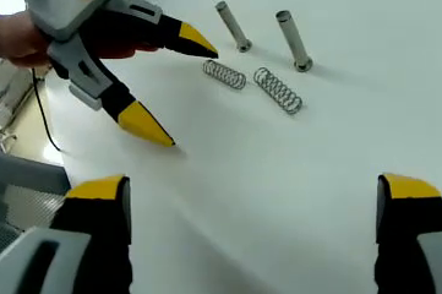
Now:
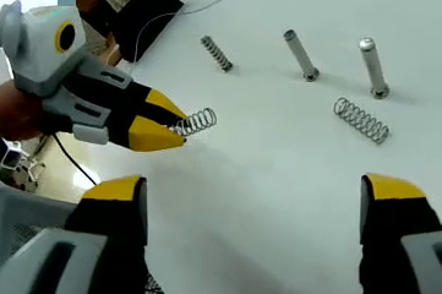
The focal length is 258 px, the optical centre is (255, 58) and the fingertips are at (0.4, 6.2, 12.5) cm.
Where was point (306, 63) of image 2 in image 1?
[239, 34]
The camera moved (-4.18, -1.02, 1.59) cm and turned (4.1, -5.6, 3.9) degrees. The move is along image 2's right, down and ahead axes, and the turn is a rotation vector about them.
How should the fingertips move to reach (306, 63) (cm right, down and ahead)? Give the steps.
Match in image 1: (239, 34)
Lens distortion: small
With the camera's turn undone = (239, 34) rotated by (-4.1, 5.6, -3.9) degrees = (263, 53)
Parallax in x = 263 - 306 = -43 px
Pixels from centre = 263 - 255 = 8 px
Depth = (focal length * move right - pixels from centre * move ahead) / parallax = (258 * (-4.18) - 8 * 1.59) / (-43) = (-1078.44 - 12.72) / (-43) = -1091.16 / (-43) = 25.4 cm
Right of the camera = (x - centre x) * depth / focal length = (306 - 255) * 25.4 / 258 = 5.0 cm
Down from the camera = (y - centre y) * depth / focal length = (63 - 58) * 25.4 / 258 = 0.5 cm
Offset = (right, down, depth) - fingertips = (5.0, 0.5, 25.4) - (0.4, 6.2, 12.5) = (4.6, -5.7, 12.9) cm
Would closing now pinch that exact spot? no
